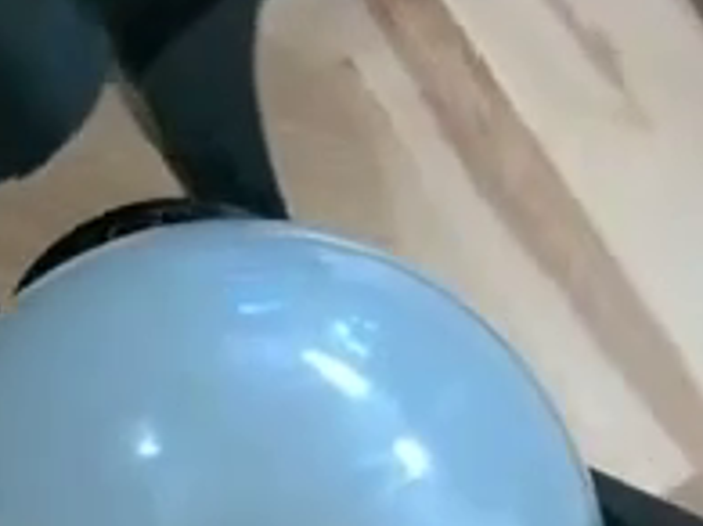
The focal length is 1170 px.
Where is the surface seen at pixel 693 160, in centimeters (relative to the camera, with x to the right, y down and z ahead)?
(12.5, -3.8, 47.0)

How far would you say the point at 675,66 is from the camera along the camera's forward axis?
0.482 metres

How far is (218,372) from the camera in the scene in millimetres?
82

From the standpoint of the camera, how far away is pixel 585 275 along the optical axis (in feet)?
1.448

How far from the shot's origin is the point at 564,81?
0.466 metres

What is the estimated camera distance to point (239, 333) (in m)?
0.084

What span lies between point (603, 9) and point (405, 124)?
99mm

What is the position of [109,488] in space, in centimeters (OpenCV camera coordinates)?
(-1.7, 1.6, 7.9)

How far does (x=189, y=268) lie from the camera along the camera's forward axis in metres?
0.088

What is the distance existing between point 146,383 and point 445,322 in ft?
0.080

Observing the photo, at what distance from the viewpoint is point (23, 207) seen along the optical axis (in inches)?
15.07

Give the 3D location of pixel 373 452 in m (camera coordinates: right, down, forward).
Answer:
(0.001, 0.013, 0.082)

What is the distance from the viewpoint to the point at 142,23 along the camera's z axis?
0.155m

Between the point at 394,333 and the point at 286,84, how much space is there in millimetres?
354

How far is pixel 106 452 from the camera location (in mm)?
80
